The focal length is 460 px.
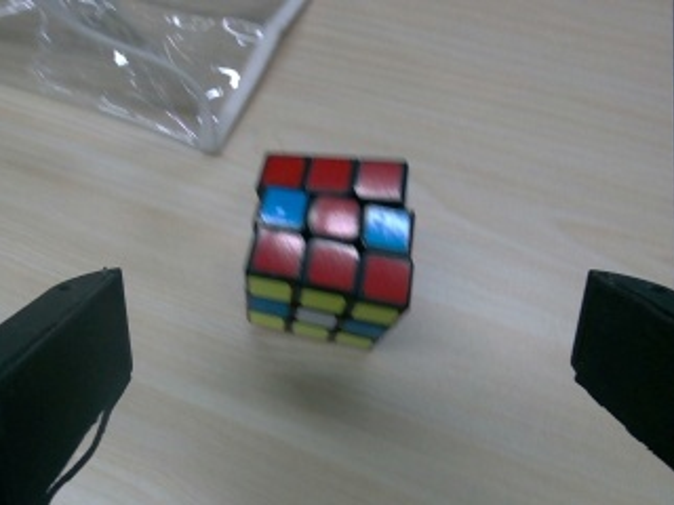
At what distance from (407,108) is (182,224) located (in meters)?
0.147

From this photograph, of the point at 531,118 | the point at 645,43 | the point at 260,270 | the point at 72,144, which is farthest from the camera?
the point at 645,43

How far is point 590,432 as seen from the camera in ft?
0.632

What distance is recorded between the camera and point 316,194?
0.167 m

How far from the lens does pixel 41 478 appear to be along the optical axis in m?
0.060

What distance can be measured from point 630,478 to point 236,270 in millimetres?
184

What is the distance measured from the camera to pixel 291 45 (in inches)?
11.66

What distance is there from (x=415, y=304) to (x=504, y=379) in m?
0.049

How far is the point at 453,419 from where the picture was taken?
0.628 feet

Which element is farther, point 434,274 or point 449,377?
point 434,274

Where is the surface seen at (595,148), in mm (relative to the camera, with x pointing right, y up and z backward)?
(145, 59, -267)

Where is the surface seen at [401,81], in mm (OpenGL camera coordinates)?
(39, 106, -285)

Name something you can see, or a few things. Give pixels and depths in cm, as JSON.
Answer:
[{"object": "scrambled puzzle cube", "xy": [331, 251], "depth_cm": 15.7}]

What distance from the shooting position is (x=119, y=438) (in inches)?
7.05

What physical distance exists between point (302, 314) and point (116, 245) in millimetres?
110

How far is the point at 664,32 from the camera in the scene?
12.61 inches

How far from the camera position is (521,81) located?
0.290m

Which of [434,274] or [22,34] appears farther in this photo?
[22,34]
